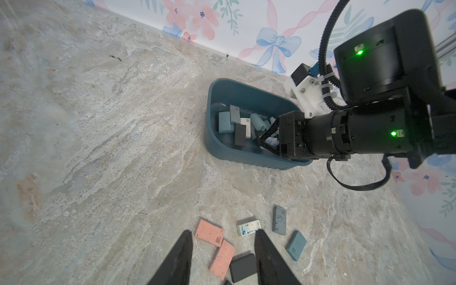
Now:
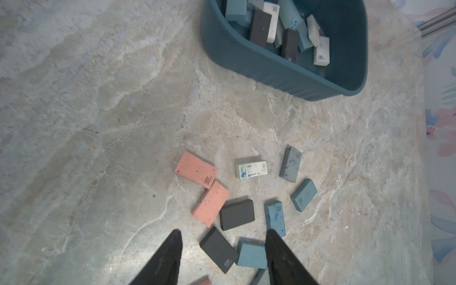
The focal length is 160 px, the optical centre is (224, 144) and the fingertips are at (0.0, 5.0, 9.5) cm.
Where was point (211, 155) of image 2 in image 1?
[218, 220]
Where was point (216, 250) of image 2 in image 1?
out of view
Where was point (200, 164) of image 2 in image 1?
[211, 228]
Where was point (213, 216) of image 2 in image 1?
[225, 269]
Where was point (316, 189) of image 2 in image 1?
[305, 239]
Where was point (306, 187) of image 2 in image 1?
[295, 237]
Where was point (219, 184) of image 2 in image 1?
[227, 242]
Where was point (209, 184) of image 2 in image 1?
[219, 243]
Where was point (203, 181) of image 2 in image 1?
[215, 241]
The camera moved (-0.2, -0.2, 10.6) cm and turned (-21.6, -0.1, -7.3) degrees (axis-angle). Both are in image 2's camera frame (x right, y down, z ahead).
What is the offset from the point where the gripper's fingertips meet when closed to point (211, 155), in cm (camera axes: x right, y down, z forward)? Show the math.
In image 1: (218, 220)
Lens distortion: small
Without the rotation = (218, 220) rotated by (21.6, 0.1, 7.3) degrees = (214, 154)
Shift in x = 214 − 211 = 3 px, too small to triangulate
Depth ≈ 19.6 cm
Right of the camera ≈ -1.7 cm
Down from the camera ≈ 1.2 cm
From the fingertips = (right, down, depth) − fingertips = (-1.7, 1.2, 19.6) − (0.0, 5.0, 9.5) = (-1.7, -3.8, 10.1) cm
If I closed now, would that point be between the fingertips? no
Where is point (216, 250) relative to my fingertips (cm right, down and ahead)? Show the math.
In image 1: out of view, so can't triangulate
Depth ≈ 18.1 cm
Right of the camera ≈ -1.0 cm
Down from the camera ≈ 11.2 cm
From the fingertips = (right, down, depth) − fingertips = (-1.0, 11.2, 18.1) − (0.0, 5.0, 9.5) = (-1.0, 6.2, 8.6) cm
If I closed now, would that point be between the fingertips? no
